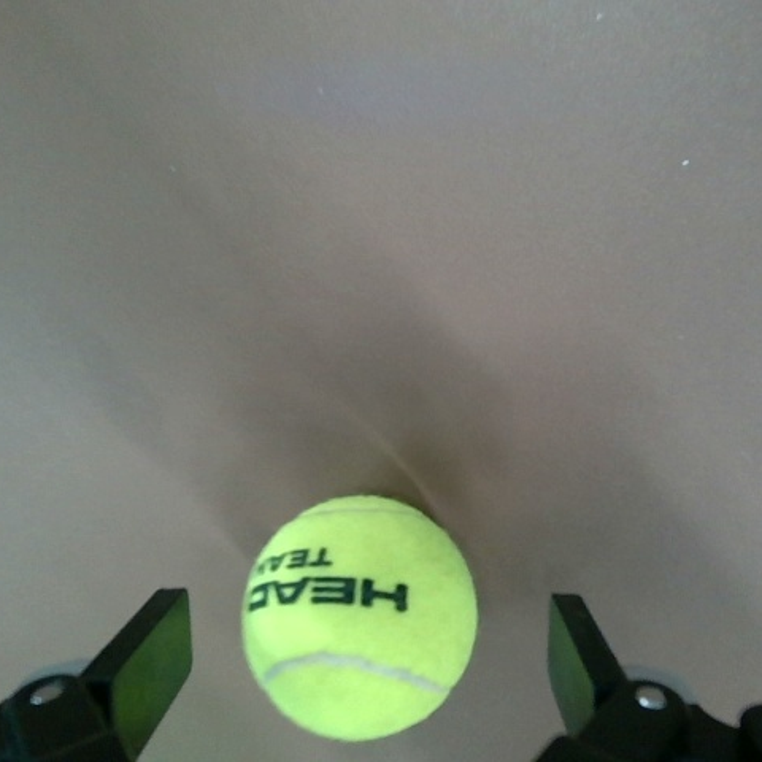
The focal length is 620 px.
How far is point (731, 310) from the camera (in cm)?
16.7
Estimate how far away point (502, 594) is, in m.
0.205
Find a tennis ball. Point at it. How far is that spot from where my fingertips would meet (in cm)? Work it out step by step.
Where the fingertips would meet: at (374, 607), depth ~ 16.4 cm
Tennis ball: at (359, 610), depth ~ 14.5 cm
Forward = object depth - fingertip depth = 14.5 - 16.4 = -1.9 cm
Right of the fingertips ~ -0.2 cm
Down from the fingertips ~ -0.6 cm
Straight-line distance = sqrt(forward**2 + right**2 + down**2) = sqrt((-1.9)**2 + (-0.2)**2 + (-0.6)**2) = 2.0 cm
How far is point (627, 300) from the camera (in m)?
0.171
